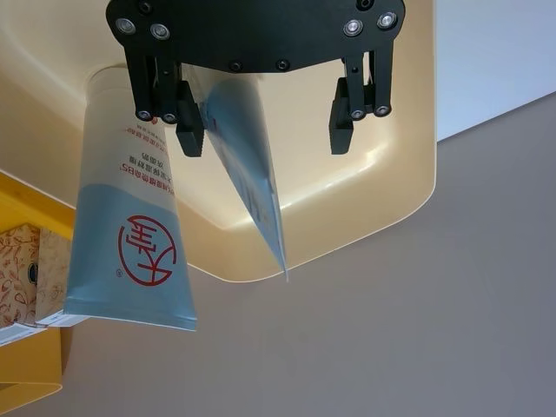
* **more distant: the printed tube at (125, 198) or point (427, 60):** point (427, 60)
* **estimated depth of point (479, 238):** 14.0 in
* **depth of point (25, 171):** 7.8 in
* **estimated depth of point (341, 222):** 15.8 in
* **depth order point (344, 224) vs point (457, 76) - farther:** point (344, 224)
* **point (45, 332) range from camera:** 16.8 in
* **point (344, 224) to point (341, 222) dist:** 0.2 in
